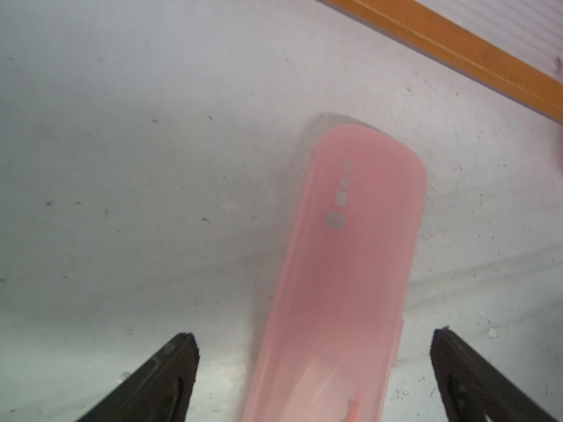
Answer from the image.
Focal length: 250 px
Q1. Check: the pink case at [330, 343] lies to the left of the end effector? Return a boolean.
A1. false

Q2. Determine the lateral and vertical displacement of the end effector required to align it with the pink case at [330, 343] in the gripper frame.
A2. right: 1.5 cm / down: 5.1 cm

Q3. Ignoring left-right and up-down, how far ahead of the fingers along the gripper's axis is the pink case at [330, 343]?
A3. 3.5 cm

